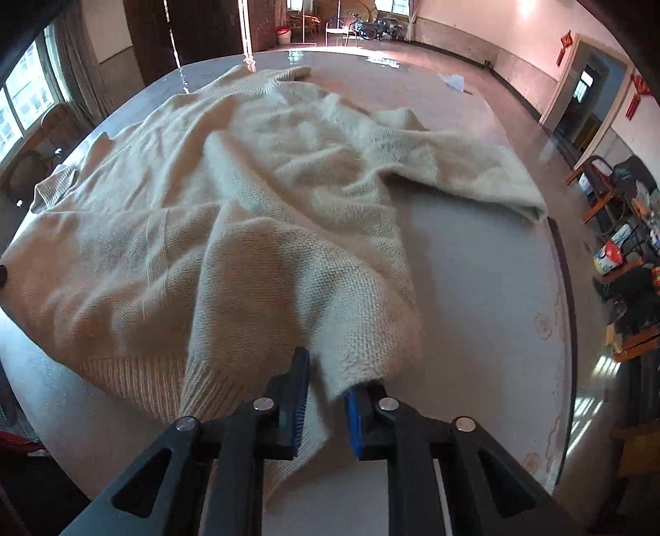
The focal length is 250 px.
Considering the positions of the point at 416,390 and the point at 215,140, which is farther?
the point at 215,140

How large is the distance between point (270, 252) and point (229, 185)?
10.8 centimetres

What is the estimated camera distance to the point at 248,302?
0.123 metres

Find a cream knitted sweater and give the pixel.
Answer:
(231, 198)

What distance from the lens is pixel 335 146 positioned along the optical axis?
0.225m

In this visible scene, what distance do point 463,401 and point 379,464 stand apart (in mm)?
68

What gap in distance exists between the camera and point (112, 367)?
116 millimetres

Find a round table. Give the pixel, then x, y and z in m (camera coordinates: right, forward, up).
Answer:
[486,289], at (0.129, 0.172, 0.000)

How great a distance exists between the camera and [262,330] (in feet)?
0.408

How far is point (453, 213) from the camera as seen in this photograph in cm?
20.3

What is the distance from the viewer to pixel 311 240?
0.128 m

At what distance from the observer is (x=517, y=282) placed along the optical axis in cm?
17.5

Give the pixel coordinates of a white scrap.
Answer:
(453, 80)

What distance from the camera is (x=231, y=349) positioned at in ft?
0.381

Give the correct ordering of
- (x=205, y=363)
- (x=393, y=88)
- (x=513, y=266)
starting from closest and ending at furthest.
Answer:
1. (x=205, y=363)
2. (x=513, y=266)
3. (x=393, y=88)

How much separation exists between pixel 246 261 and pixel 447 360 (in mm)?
139

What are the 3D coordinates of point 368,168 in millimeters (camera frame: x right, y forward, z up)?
(41, 215, 113)

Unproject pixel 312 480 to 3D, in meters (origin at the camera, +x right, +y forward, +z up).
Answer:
(-0.007, 0.120, -0.114)

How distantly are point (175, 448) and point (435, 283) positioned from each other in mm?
181

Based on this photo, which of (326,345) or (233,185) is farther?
(233,185)
